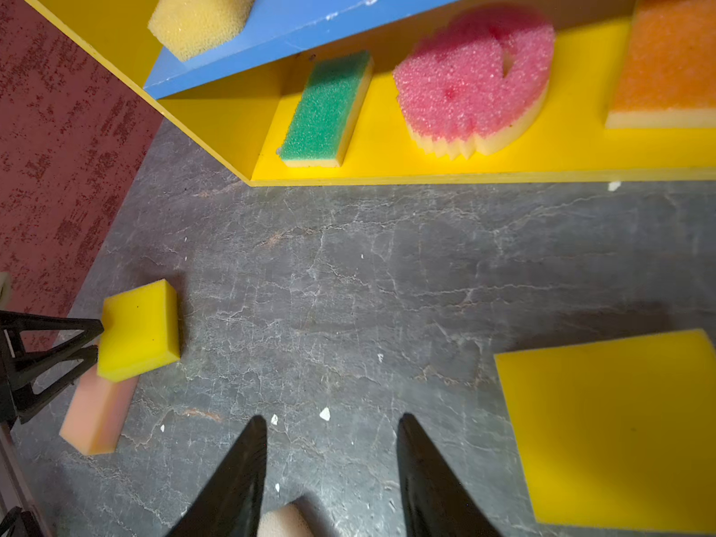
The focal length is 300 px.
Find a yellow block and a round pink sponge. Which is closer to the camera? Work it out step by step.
Yellow block: at (139, 340), depth: about 31.4 cm
Round pink sponge: at (470, 81), depth: about 20.4 cm
Depths: 20.4 < 31.4
Closer to the camera: round pink sponge
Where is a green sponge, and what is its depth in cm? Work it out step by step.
Pixel: (336, 88)
Endpoints: (307, 166), (347, 56)
Size in the image = sqrt((347 - 307)^2 + (166 - 56)^2) = 117 px
True size: about 11.6 cm
Distance = focal length * true size / size in the image = 300 * 11.6 / 117 = 29.7 cm
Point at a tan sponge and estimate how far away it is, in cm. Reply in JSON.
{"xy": [190, 25], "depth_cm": 19.8}
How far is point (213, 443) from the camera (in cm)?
27.2
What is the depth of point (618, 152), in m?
0.181
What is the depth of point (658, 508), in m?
0.122
